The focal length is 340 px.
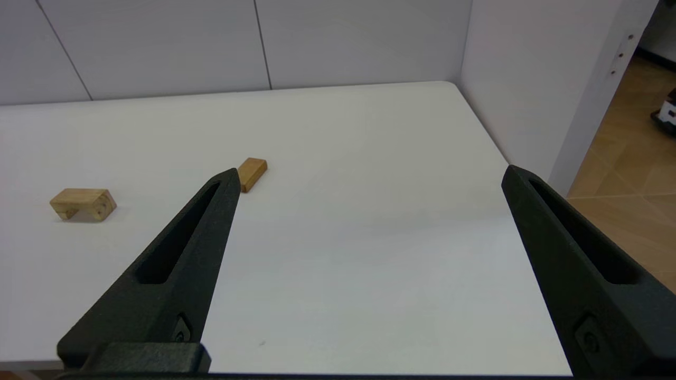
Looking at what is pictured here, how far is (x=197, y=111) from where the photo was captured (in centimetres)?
65.0

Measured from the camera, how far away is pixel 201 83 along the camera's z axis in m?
0.70

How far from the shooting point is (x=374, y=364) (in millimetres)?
256

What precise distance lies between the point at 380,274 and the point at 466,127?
1.047ft

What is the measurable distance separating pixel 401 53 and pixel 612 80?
0.44 m

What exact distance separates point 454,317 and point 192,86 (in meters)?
0.67

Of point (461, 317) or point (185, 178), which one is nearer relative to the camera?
point (461, 317)

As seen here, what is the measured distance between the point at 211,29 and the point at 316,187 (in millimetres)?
416

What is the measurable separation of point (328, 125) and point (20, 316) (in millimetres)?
440

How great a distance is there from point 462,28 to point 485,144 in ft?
0.91

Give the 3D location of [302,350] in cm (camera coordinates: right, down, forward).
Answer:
(-2.9, 12.5, 26.9)

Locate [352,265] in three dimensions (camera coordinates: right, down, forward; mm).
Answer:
(14, 71, 333)

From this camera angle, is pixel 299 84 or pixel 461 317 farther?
pixel 299 84

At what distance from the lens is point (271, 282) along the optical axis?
32.4cm

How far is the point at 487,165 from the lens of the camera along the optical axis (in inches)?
17.70

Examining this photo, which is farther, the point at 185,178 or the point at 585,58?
the point at 185,178

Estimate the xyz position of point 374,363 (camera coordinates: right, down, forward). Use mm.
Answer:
(27, 129, 257)

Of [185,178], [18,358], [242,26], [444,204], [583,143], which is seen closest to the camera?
[18,358]

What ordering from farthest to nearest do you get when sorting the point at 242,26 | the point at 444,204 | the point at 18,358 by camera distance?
the point at 242,26 > the point at 444,204 > the point at 18,358

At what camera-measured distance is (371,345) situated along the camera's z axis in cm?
26.8

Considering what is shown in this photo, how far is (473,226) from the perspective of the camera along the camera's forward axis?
0.36 metres

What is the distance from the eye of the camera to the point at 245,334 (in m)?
0.28

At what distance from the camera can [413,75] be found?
70.1 centimetres
